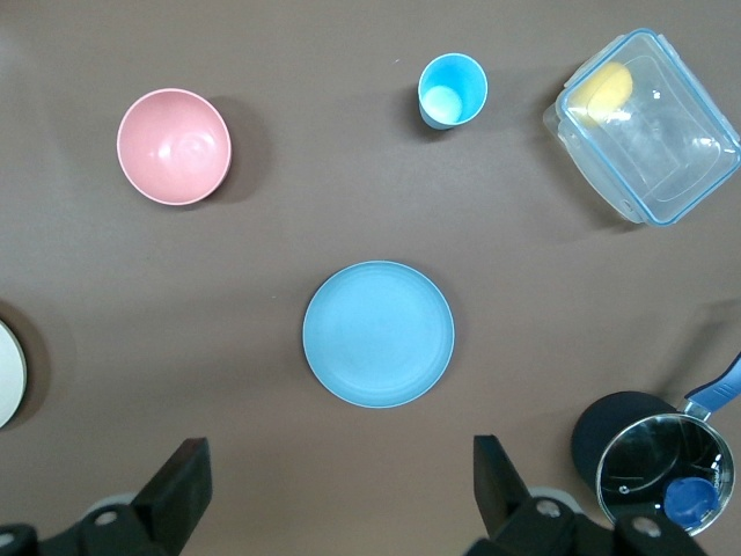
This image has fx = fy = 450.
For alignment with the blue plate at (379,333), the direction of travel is right.
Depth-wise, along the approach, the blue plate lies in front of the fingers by 43.9 cm.
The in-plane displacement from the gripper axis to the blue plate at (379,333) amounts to 2.3 cm to the right and 6.3 cm down.
